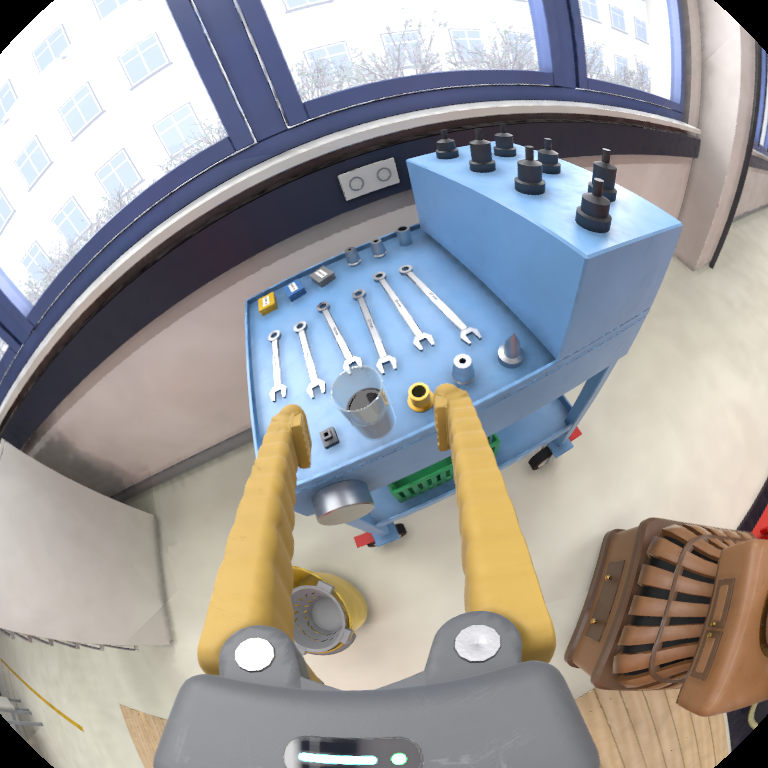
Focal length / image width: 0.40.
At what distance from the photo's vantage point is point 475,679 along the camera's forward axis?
1.20 inches

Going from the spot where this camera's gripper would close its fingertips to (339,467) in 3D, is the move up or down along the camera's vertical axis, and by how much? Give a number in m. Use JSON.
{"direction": "down", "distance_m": 0.080}

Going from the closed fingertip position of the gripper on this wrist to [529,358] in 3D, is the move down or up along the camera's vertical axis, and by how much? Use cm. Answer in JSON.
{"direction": "up", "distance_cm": 6.6}

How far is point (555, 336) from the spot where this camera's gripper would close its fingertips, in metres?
0.293

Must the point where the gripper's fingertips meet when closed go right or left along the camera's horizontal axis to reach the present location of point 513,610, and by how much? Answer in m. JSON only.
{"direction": "right", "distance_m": 0.039}

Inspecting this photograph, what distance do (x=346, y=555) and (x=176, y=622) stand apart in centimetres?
106.6

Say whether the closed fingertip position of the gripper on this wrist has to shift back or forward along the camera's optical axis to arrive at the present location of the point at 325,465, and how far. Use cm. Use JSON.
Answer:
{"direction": "forward", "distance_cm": 17.4}

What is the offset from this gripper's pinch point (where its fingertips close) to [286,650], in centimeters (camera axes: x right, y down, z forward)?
(-1.0, 2.7, -18.8)

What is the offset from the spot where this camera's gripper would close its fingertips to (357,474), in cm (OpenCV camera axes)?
(-2.8, 10.0, 18.6)

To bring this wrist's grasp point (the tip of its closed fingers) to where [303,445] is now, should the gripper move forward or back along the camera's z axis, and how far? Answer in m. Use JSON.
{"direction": "back", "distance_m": 0.036}

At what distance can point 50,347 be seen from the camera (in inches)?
21.88

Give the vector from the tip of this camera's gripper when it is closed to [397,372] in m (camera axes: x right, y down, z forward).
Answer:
(0.030, -0.046, 0.231)

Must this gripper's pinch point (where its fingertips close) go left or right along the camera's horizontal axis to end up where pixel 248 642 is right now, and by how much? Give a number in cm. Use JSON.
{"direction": "left", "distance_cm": 1.9}

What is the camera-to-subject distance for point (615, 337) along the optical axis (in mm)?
413

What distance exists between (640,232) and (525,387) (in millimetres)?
273

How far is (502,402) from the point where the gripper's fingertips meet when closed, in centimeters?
25.4

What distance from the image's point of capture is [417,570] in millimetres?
965

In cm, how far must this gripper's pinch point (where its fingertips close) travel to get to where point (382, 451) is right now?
16.8

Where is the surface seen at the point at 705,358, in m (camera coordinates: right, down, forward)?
(1.805, -0.143, 1.023)

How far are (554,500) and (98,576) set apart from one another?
1.974m
